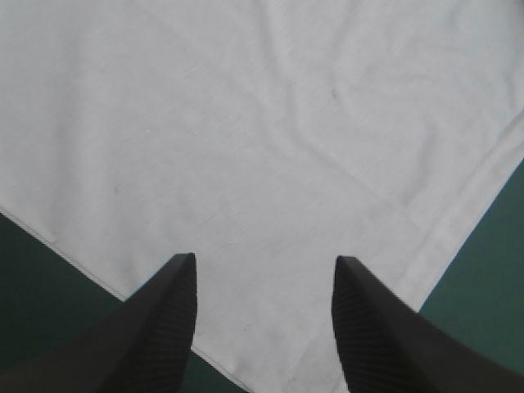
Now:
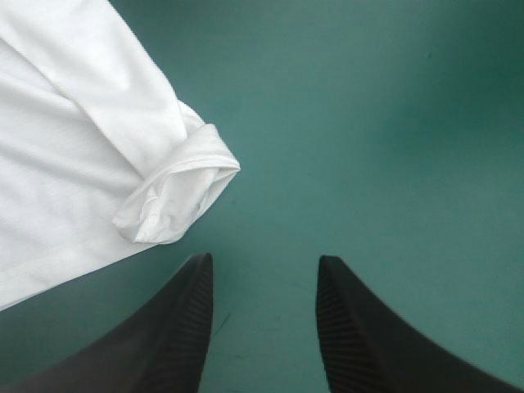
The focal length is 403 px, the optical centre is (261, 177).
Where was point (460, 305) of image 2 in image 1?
out of view
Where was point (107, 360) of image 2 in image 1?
on the gripper
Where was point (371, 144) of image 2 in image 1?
out of view
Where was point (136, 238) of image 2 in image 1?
out of view
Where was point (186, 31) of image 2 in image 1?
out of view
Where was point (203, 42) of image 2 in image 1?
out of view
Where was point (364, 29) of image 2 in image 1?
out of view
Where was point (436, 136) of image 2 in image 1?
out of view
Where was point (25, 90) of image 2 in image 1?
out of view
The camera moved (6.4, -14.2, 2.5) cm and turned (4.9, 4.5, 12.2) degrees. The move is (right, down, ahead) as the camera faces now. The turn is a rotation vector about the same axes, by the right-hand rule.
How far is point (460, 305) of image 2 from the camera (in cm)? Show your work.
Same point in image 1: out of view, so can't triangulate
Depth ≈ 31.6 cm
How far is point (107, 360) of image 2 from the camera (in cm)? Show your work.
Same point in image 1: it moves with the camera, so can't triangulate
Depth ≈ 6.7 cm
